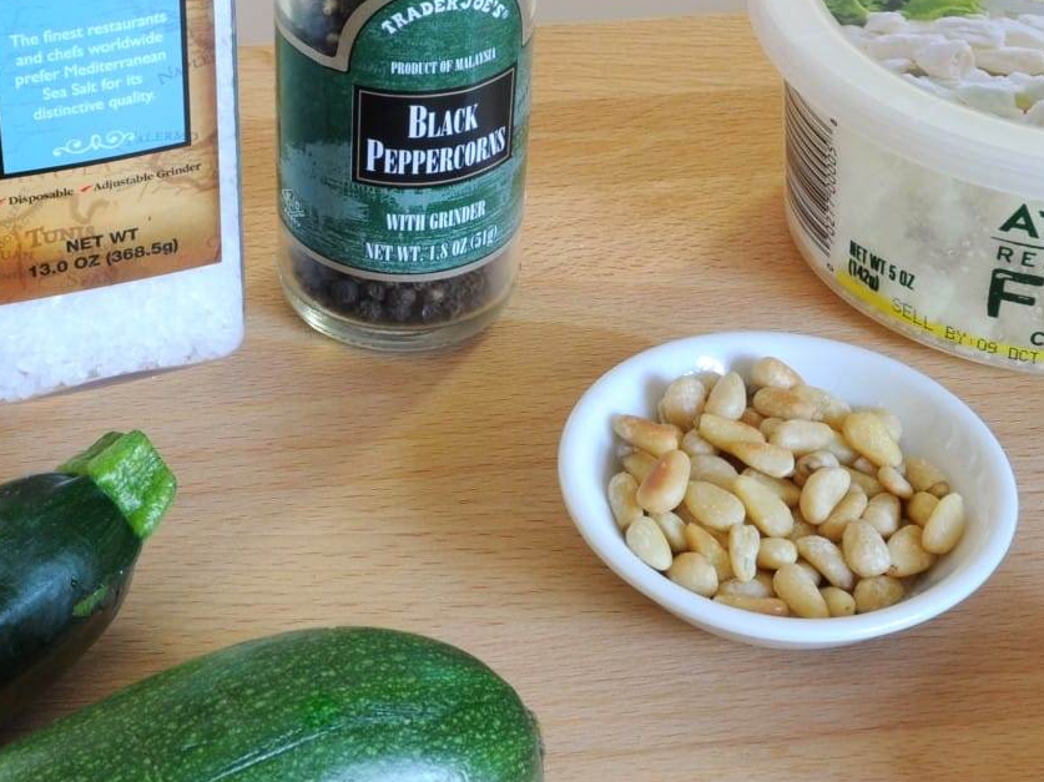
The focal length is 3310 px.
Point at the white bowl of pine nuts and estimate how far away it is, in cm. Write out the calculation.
Position in the image: (786, 487)
Opposite edges: (556, 452), (1010, 526)
Apparent size = √((1010 - 556)² + (526 - 452)²) = 460 px
Actual size ≈ 7.4 cm
Depth = focal length · actual size / apparent size = 3310 · 7.4 / 460 = 53.2 cm
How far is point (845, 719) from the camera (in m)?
0.516
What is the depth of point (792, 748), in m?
0.511
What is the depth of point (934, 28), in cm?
57.6
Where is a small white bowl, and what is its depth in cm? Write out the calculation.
Position in the image: (846, 382)
Opposite edges: (556, 447), (1010, 506)
Apparent size = √((1010 - 556)² + (506 - 447)²) = 458 px
Actual size ≈ 7.4 cm
Depth = focal length · actual size / apparent size = 3310 · 7.4 / 458 = 53.5 cm
